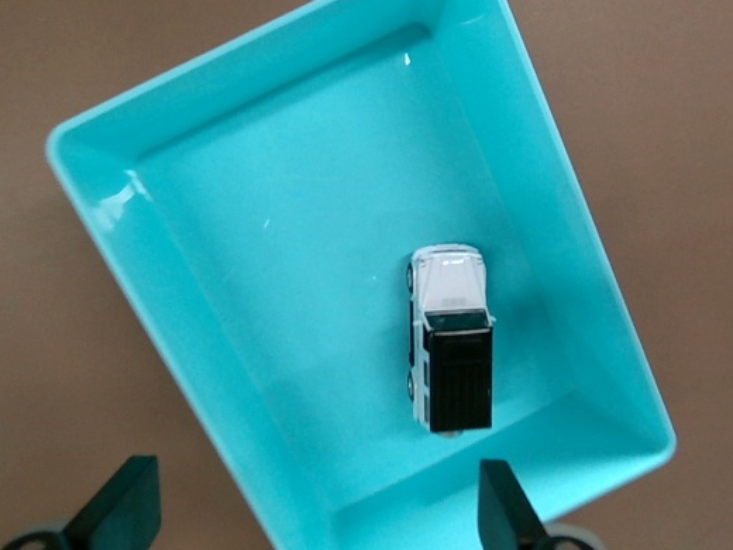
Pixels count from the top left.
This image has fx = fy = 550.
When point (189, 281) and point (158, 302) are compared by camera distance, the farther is point (189, 281).
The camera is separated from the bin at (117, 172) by 339 mm.
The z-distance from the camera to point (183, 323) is 326 mm.
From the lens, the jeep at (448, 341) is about 356 mm away.
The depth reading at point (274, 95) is 365 mm.
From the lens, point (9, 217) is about 358 mm away.
